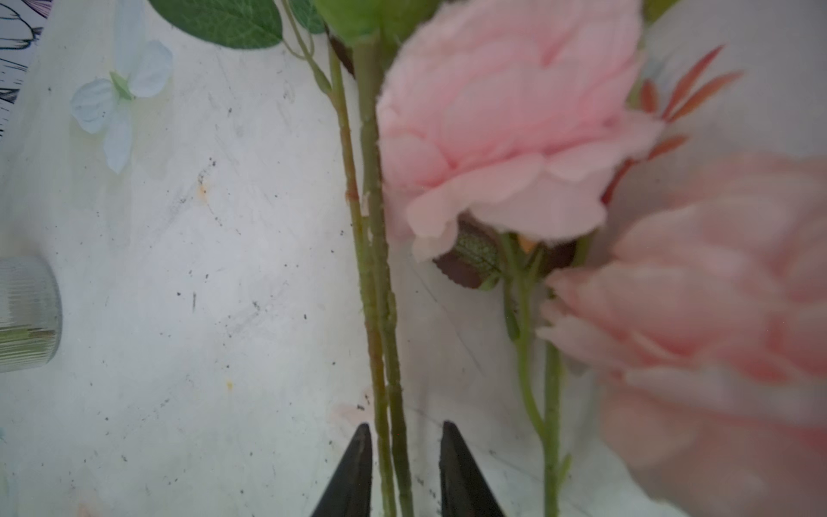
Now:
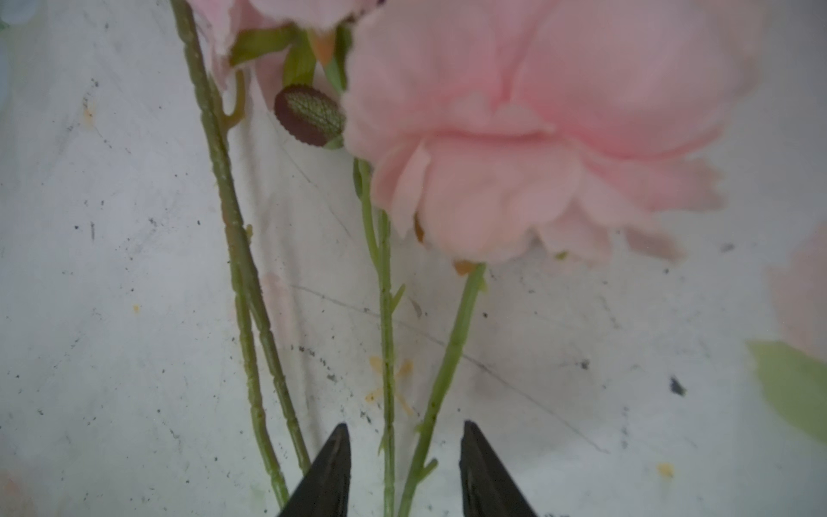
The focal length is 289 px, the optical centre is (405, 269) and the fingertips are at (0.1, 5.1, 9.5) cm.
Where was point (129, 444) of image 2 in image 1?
[207, 515]
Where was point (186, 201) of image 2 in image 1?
[293, 292]
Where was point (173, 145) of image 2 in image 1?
[286, 235]
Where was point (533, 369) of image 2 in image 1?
out of view
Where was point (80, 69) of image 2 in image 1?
[199, 147]
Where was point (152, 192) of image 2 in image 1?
[259, 276]
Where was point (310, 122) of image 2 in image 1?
[465, 261]
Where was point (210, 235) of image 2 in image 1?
[317, 332]
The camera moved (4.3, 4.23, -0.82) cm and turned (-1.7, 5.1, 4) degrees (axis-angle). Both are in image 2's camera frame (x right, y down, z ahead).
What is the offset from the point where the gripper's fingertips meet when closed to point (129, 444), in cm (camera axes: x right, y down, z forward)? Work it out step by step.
Match in image 1: (207, 515)
Lens distortion: small
With the camera's turn undone = (207, 515) rotated by (1.7, -5.1, -4) degrees = (191, 530)
Parallax in y = 530 - 444 = 86 px
Pixels from centre = 530 - 269 = 261 px
Depth = (focal length * move down - pixels from centre * move ahead) / parallax = (289 * 4.23 - 261 * (-0.82)) / 86 = (1222.47 - (-214.02)) / 86 = 1436.49 / 86 = 16.7 cm
Right of the camera: about -16.0 cm
Down from the camera: about 9.5 cm
Offset = (right, down, depth) - fingertips = (-16.0, 9.5, 16.7) - (0.1, 5.1, 9.5) = (-16.1, 4.4, 7.2) cm
Between the fingers? no
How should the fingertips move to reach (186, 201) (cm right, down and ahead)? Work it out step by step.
Match in image 1: (293, 292)
Lens distortion: small
With the camera's turn undone = (293, 292) rotated by (1.7, -5.1, -4) degrees = (264, 293)
Parallax in y = 293 - 201 = 92 px
Pixels from centre = 293 - 269 = 24 px
Depth = (focal length * move down - pixels from centre * move ahead) / parallax = (289 * 4.23 - 24 * (-0.82)) / 92 = (1222.47 - (-19.68)) / 92 = 1242.15 / 92 = 13.5 cm
Right of the camera: about -10.3 cm
Down from the camera: about -3.0 cm
Offset = (right, down, depth) - fingertips = (-10.3, -3.0, 13.5) - (0.1, 5.1, 9.5) = (-10.4, -8.1, 4.0) cm
Between the fingers? no
